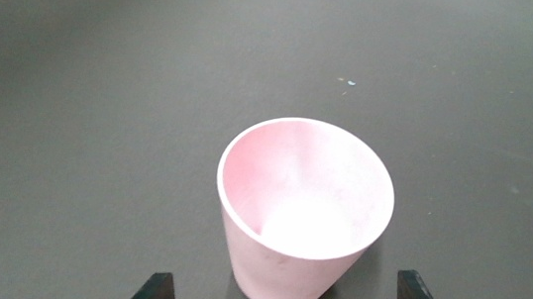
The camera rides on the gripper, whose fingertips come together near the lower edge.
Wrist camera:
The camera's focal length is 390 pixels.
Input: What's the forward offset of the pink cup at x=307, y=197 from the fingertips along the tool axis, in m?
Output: Approx. 0.06 meters.
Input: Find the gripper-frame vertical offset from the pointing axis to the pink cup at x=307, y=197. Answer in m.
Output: 0.03 meters up.
